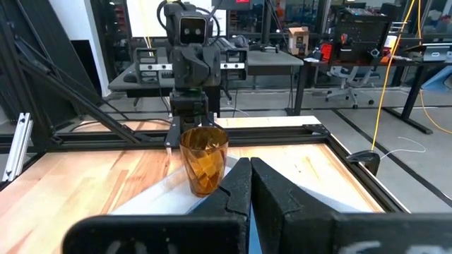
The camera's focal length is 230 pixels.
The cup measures 3 inches across.
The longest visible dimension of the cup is 5 inches.
